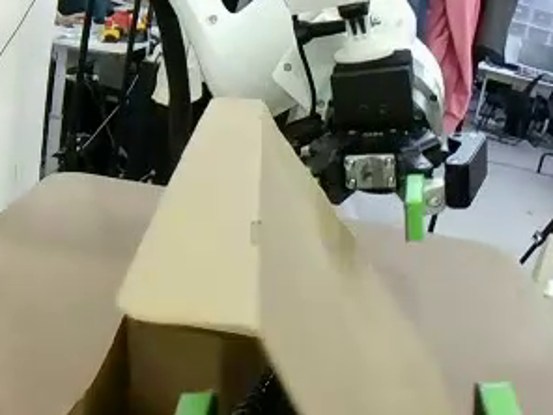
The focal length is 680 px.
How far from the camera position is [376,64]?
1.376 feet

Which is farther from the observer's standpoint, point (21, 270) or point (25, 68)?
point (25, 68)

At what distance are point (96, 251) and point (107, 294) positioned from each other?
86 millimetres

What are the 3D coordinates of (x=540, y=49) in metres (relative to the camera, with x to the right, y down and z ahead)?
(2.291, -1.399, 5.526)

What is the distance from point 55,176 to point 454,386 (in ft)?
1.776

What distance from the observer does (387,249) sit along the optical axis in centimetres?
76.4

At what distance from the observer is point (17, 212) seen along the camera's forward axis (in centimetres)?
69.1

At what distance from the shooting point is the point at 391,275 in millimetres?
692

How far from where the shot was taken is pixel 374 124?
41.8 centimetres

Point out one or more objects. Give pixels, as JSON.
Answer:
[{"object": "lid", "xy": [301, 303]}]

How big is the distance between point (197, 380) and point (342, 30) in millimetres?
248

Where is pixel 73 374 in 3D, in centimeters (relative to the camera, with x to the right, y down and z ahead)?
(-14.4, 11.6, 45.5)

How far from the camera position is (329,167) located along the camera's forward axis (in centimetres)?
42.2

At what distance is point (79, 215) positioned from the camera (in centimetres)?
70.8

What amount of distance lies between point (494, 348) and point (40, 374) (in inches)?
15.06

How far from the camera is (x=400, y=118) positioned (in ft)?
1.352
